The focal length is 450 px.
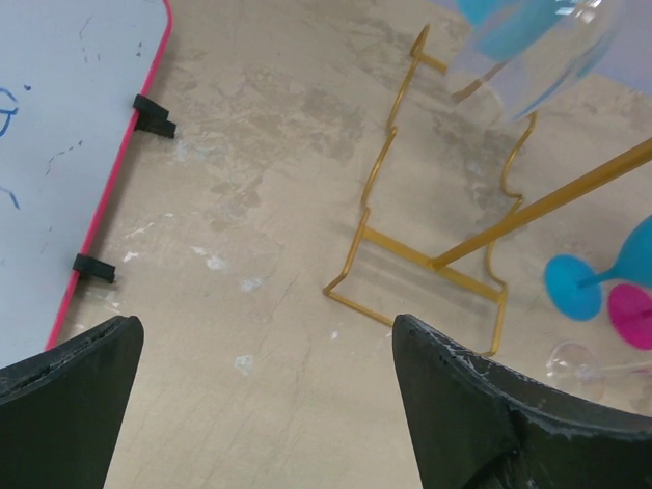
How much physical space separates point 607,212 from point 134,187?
0.55 meters

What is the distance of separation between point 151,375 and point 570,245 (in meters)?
0.47

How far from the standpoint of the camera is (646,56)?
64.5 cm

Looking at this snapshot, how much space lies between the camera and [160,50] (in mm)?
411

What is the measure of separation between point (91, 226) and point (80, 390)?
274 mm

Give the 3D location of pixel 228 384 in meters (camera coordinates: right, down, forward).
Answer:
(-0.080, 0.115, 0.359)

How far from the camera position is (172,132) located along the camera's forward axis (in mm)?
410

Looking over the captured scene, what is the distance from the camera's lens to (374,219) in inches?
18.12

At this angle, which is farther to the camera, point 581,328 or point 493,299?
point 581,328

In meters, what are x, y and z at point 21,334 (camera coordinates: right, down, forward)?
(-0.208, 0.061, 0.284)

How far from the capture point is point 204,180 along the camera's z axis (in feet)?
1.36

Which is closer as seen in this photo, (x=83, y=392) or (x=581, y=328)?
(x=83, y=392)

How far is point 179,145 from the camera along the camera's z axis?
419 millimetres

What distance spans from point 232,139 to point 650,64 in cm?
59.9

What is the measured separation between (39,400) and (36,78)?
0.30 metres

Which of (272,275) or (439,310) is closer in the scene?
(272,275)

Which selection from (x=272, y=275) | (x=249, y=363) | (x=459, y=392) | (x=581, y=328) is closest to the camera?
(x=459, y=392)

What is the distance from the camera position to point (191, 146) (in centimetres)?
42.3

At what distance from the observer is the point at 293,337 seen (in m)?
0.39

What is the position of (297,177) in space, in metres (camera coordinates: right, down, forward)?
(-0.030, -0.068, 0.449)

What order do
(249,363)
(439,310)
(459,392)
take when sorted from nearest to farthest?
1. (459,392)
2. (249,363)
3. (439,310)

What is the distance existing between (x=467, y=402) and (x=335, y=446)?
0.31 metres

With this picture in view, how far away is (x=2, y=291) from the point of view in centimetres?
27.3
